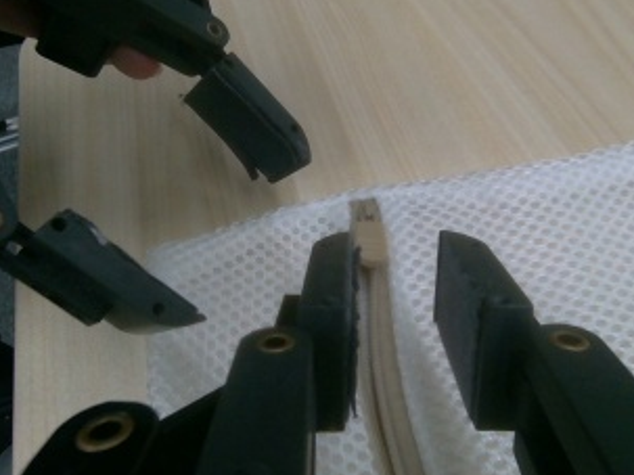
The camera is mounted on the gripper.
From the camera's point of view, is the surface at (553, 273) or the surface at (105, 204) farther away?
the surface at (105, 204)

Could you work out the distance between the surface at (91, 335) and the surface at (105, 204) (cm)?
5.3cm

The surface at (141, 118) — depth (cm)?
20.3cm

